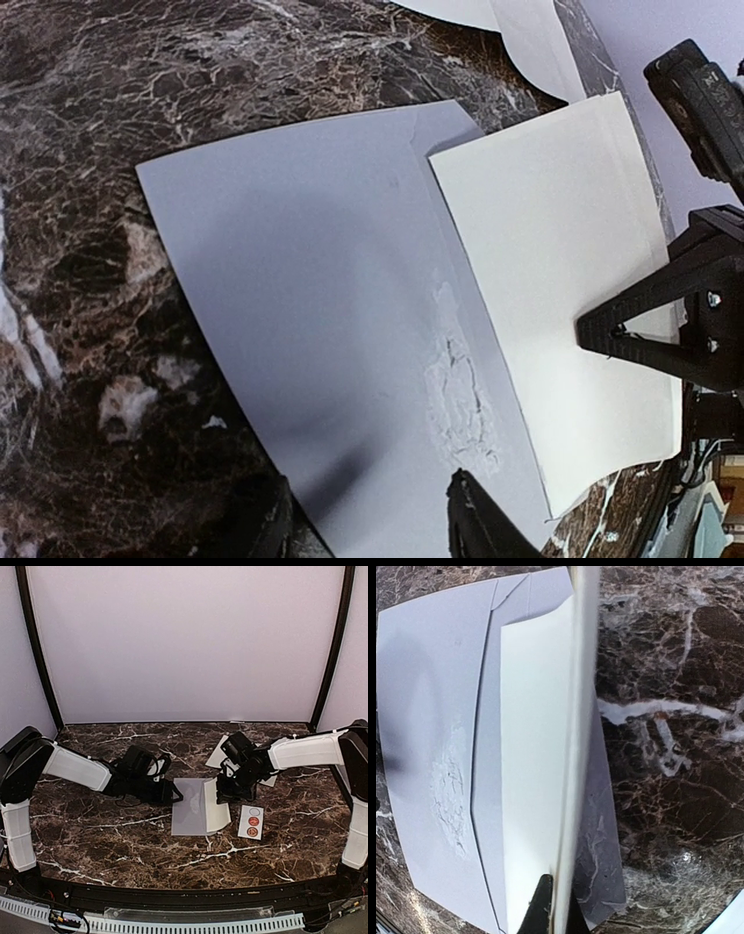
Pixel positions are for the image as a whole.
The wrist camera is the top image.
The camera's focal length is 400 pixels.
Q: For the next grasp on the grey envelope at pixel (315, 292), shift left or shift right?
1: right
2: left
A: 2
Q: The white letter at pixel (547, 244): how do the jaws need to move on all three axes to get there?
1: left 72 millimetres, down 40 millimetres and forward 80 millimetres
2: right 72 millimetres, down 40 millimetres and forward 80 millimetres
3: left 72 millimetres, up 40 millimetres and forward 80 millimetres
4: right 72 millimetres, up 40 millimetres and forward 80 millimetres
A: 4
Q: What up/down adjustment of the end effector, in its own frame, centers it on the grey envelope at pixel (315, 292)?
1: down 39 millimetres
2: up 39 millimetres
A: 2
